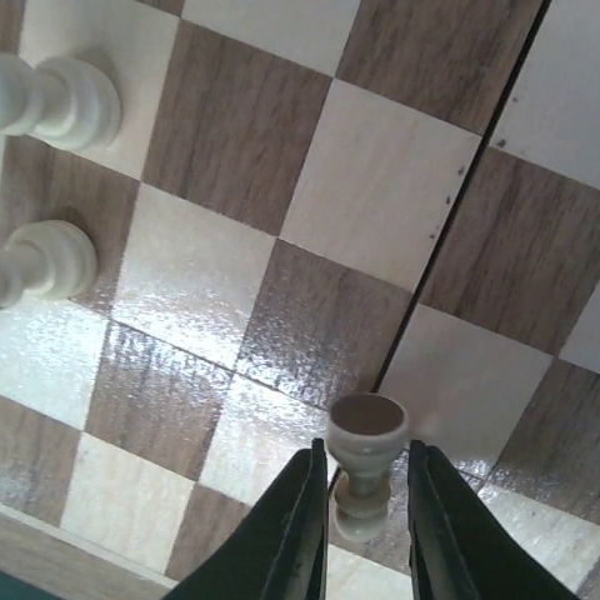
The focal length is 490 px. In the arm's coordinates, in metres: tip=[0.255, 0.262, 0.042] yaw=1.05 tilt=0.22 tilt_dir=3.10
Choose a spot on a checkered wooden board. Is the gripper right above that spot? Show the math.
Checkered wooden board: pixel (476, 211)
Going straight down, the gripper lands at: (367, 471)
Error right in the image ≈ 0.019 m
Error up in the image ≈ 0.050 m
Image right, in the arm's axes = (cos(yaw), sin(yaw)) = (cos(1.05), sin(1.05)) = (0.498, 0.867)
Image up, in the arm's axes = (-sin(yaw), cos(yaw)) = (-0.867, 0.498)
Move = error right * image right + error up * image up = 0.019 * (0.498, 0.867) + 0.050 * (-0.867, 0.498) = (-0.034, 0.041) m
Target = tip + move = (0.255, 0.262) + (-0.034, 0.041) = (0.221, 0.303) m
Distance to move = sqrt((-0.034)^2 + 0.041^2) = 0.053 m
Lined up (within 0.02 m)? 0.053 >= 0.02, so no
